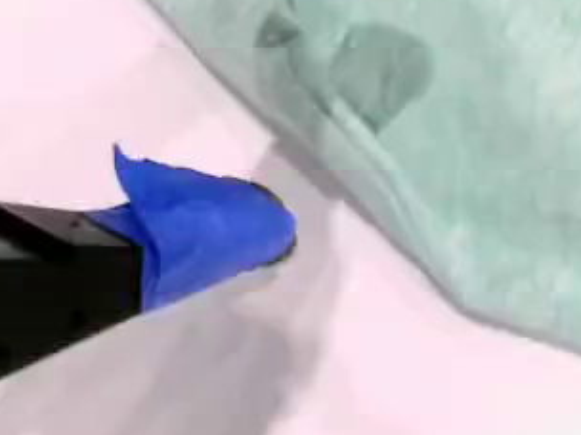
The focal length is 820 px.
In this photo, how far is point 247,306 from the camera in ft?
0.549

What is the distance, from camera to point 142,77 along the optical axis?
7.80 inches

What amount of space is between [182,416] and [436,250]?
6.1 cm

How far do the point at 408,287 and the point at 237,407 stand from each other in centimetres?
4.1

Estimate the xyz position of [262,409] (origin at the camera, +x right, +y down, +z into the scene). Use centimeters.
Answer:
(-0.5, 4.0, 15.8)

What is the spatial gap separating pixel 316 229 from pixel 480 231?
0.111ft

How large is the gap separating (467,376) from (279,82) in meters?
0.081

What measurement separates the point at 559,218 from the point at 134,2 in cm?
12.0

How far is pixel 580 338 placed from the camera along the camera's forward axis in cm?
14.3

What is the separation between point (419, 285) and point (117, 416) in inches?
2.62

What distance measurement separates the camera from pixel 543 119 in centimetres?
15.6

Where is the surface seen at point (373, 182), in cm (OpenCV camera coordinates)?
(1.7, -0.8, 16.6)

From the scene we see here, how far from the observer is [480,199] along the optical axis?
158 mm

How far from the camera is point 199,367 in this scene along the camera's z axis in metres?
0.166

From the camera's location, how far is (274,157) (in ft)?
0.585

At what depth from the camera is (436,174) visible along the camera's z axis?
16.3 centimetres

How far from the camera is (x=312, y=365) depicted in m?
0.158

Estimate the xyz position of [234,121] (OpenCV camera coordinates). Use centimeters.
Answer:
(-1.2, -2.4, 18.5)
